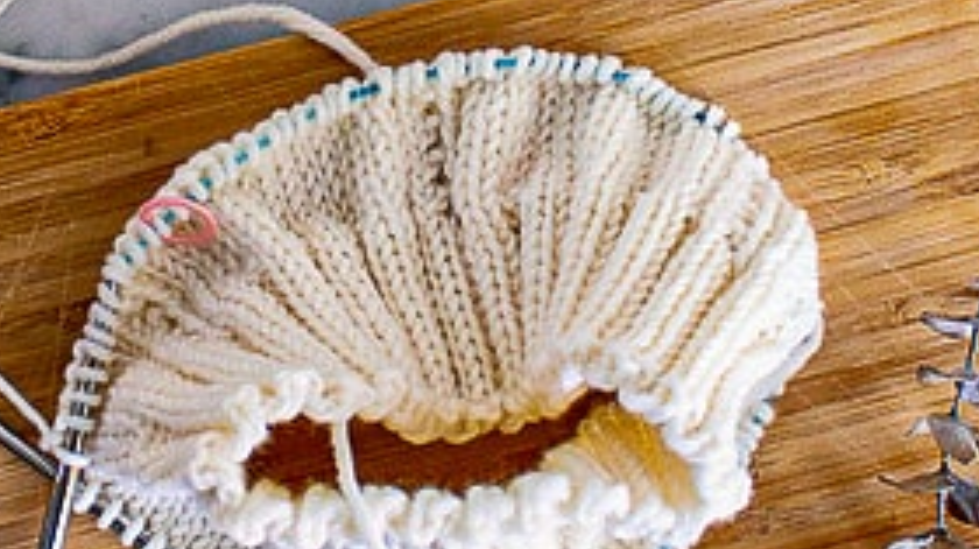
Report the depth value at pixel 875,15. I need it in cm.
In camera coordinates, pixel 875,15 has a depth of 103.1 centimeters.
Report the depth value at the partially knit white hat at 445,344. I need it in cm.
In camera coordinates, the partially knit white hat at 445,344 has a depth of 99.7 centimeters.
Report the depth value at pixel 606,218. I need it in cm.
In camera coordinates, pixel 606,218 has a depth of 98.4 centimeters.
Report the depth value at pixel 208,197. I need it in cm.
In camera coordinates, pixel 208,197 has a depth of 101.2 centimeters.
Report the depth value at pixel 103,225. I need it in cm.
In camera coordinates, pixel 103,225 has a depth of 103.3 centimeters.
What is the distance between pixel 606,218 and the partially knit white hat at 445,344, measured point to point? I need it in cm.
Between pixel 606,218 and the partially knit white hat at 445,344, the distance is 5.7 centimeters.
